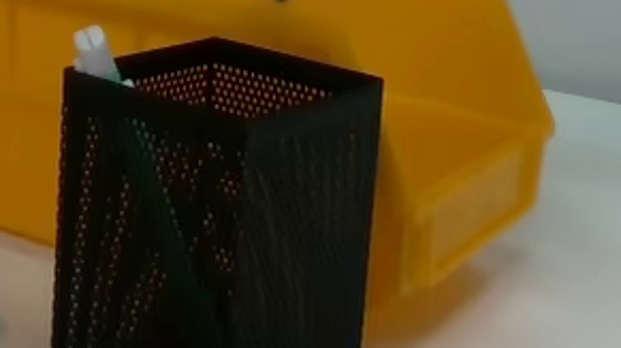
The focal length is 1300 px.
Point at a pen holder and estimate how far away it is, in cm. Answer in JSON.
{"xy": [216, 195], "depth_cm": 35.9}
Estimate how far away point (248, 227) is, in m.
0.360
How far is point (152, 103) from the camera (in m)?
0.366
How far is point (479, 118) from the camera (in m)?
0.553
